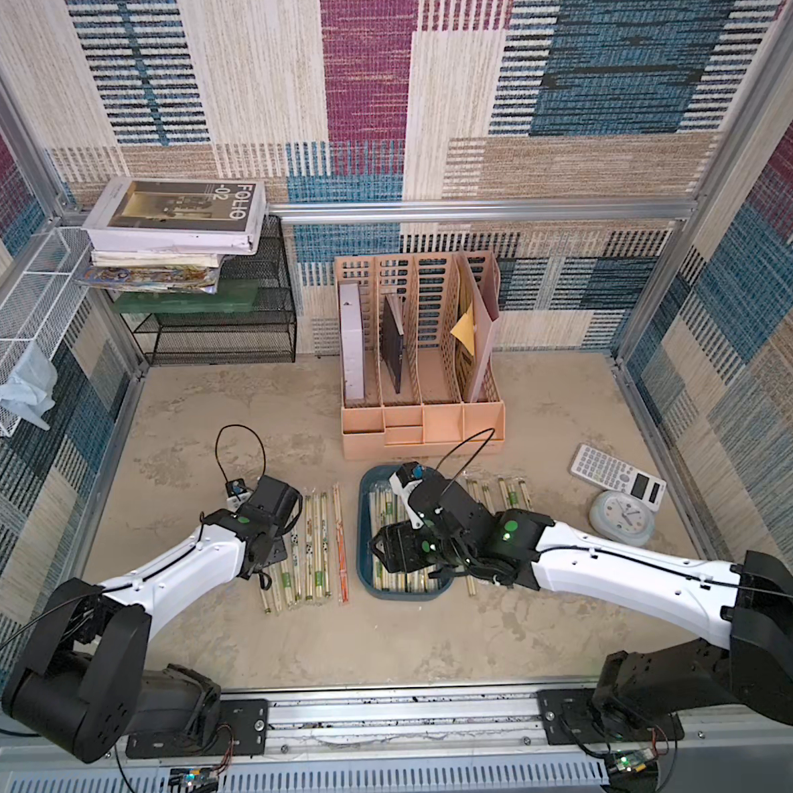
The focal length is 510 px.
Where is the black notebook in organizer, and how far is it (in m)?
(390, 330), 1.039 m
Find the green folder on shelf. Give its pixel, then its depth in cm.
(224, 301), 96.4 cm
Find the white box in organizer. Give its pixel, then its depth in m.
(350, 299), 1.048 m
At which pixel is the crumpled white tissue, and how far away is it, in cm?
(27, 393), 67.3 cm
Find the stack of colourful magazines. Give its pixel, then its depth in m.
(149, 272), 0.842 m
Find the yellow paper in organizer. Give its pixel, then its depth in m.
(463, 330), 0.906 m
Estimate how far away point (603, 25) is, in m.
0.751
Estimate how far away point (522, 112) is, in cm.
84.5
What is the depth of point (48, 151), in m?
0.874
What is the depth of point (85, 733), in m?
0.412
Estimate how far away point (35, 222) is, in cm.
90.9
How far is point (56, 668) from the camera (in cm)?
44.5
